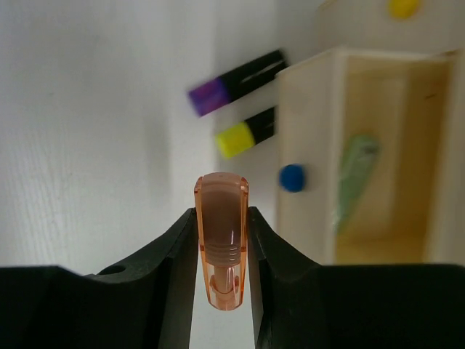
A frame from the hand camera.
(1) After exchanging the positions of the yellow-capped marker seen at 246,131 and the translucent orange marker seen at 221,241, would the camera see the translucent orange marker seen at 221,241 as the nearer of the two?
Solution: No
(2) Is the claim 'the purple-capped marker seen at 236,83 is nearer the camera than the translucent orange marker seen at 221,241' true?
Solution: No
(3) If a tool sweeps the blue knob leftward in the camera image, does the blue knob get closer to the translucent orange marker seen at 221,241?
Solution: Yes
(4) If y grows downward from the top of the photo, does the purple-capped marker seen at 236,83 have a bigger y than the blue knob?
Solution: No
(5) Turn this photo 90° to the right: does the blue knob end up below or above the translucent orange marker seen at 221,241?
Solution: Below
